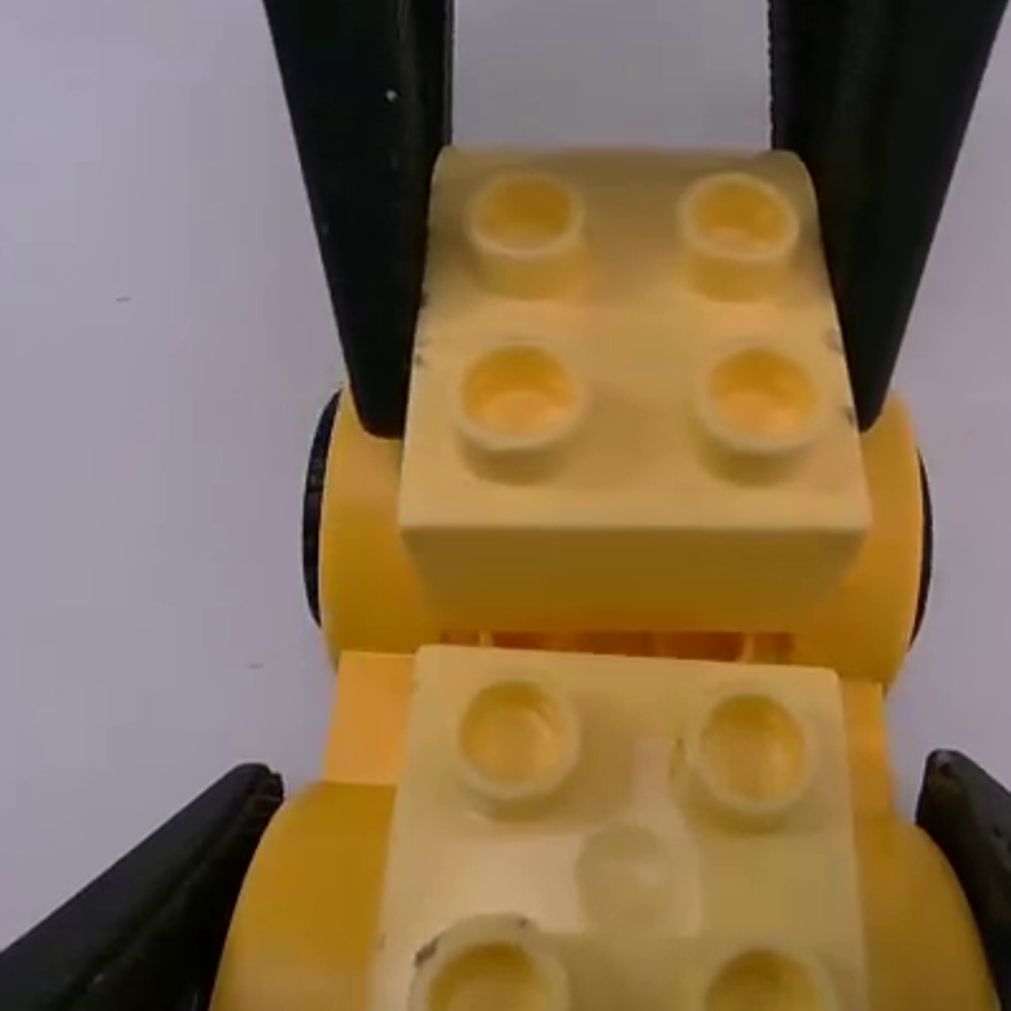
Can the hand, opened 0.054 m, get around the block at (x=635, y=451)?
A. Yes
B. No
A
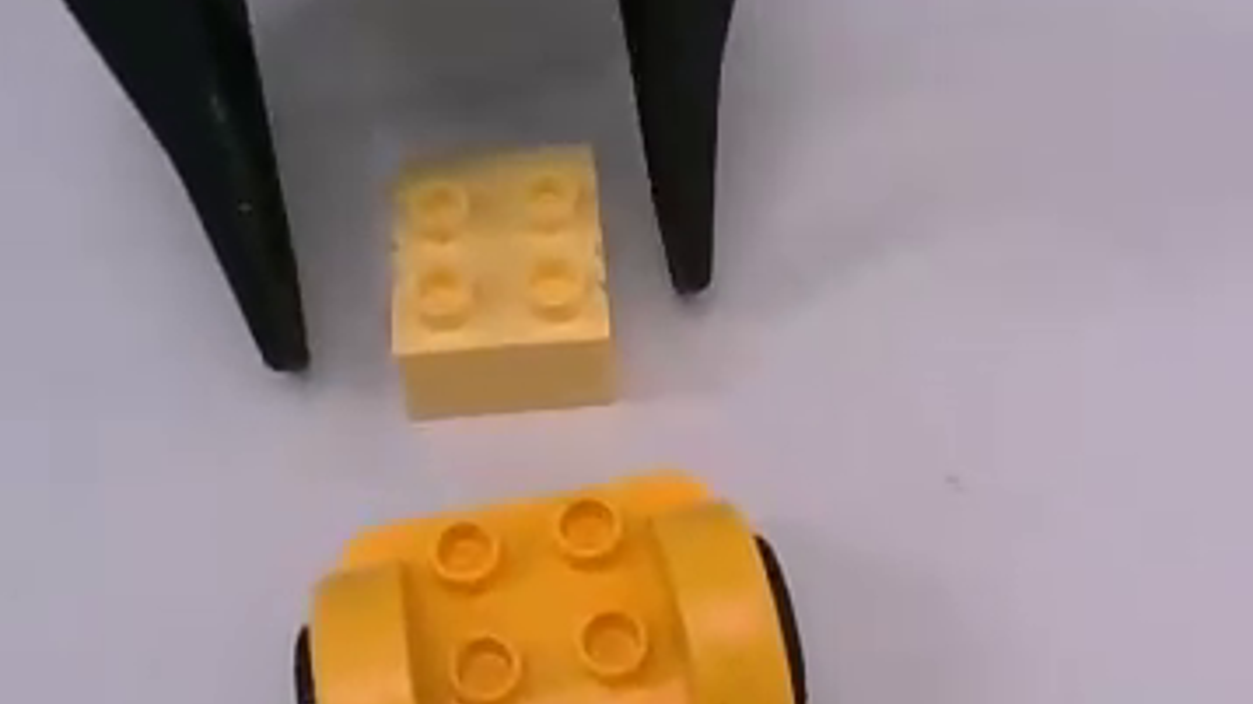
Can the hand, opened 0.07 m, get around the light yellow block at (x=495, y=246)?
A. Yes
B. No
A
